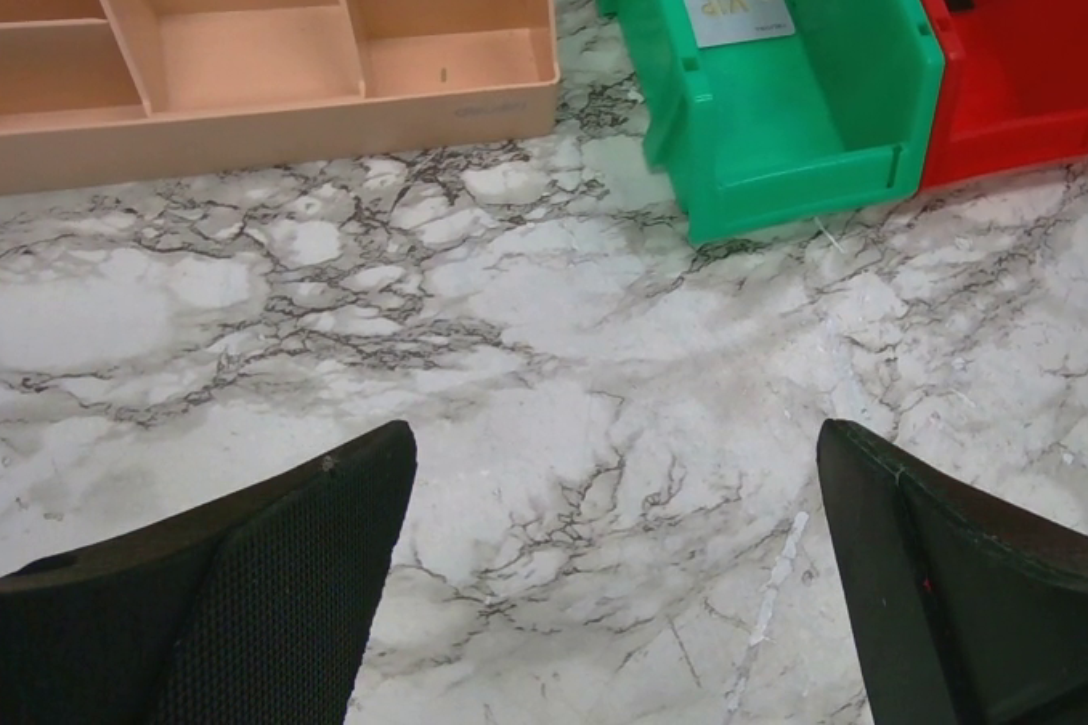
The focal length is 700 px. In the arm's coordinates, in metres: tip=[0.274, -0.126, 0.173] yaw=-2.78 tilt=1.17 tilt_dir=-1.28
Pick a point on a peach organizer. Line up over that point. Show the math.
Peach organizer: at (159, 66)
Going straight down, the gripper lands at: (563, 495)
Offset right in the picture ≈ -0.175 m
Offset up in the picture ≈ 0.168 m
Picture right, in the arm's axes = (cos(yaw), sin(yaw)) = (cos(-2.78), sin(-2.78)) = (-0.935, -0.354)
Picture up, in the arm's axes = (-sin(yaw), cos(yaw)) = (0.354, -0.935)
Move = offset right × picture right + offset up × picture up = -0.175 × (-0.935, -0.354) + 0.168 × (0.354, -0.935) = (0.223, -0.095) m
Target = tip + move = (0.274, -0.126) + (0.223, -0.095) = (0.497, -0.221) m
Distance to move = √(0.223² + (-0.095)²) = 0.242 m
Lined up already (within 0.02 m)? 0.242 ≥ 0.02, so no
